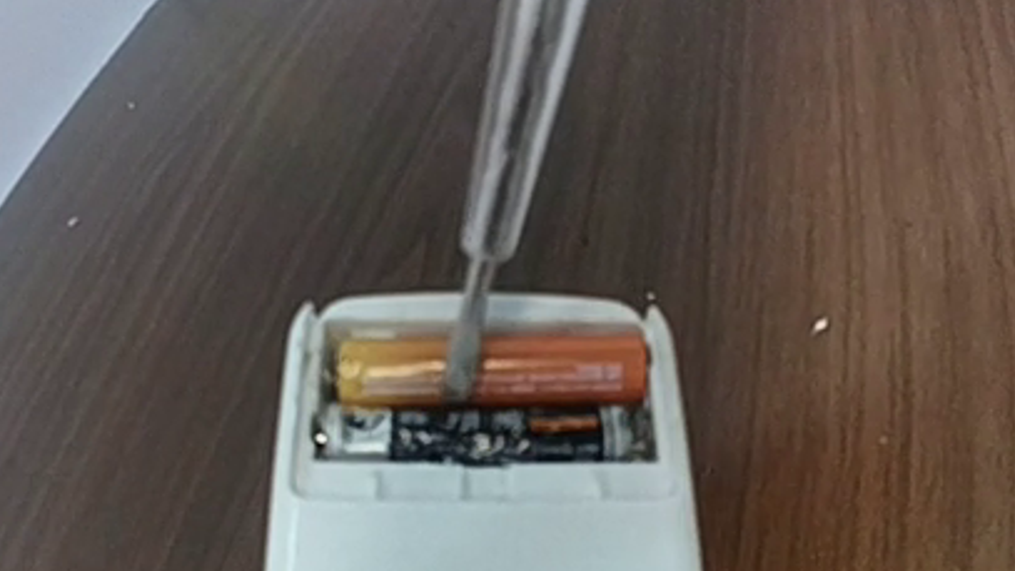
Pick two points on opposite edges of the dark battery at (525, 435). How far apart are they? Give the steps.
Real size ≈ 4.4 cm
Edge pixels: (317, 437), (647, 434)
Size in pixels = sqrt((647 - 317)^2 + (437 - 434)^2) = 330 px
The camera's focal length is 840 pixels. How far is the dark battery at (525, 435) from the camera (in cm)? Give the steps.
Distance = focal length * real size / size in pixels = 840 * 4.4 / 330 = 11.2 cm
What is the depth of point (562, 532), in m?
0.100
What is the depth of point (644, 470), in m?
0.106
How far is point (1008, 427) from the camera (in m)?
0.134
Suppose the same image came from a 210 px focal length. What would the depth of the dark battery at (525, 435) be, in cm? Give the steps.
Distance = focal length * real size / size in pixels = 210 * 4.4 / 330 = 2.8 cm
